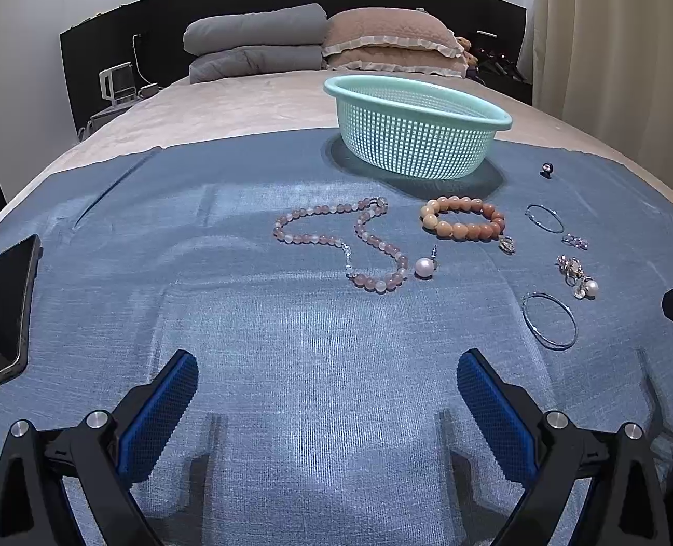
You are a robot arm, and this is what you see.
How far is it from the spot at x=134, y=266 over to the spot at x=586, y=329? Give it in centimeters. 32 cm
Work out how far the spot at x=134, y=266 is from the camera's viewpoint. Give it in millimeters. 201 mm
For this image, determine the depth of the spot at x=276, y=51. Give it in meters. 1.09 m
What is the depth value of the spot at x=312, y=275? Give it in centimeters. 20 cm
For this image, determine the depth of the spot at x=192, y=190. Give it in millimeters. 285 mm
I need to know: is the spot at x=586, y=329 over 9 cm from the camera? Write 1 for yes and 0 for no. 1
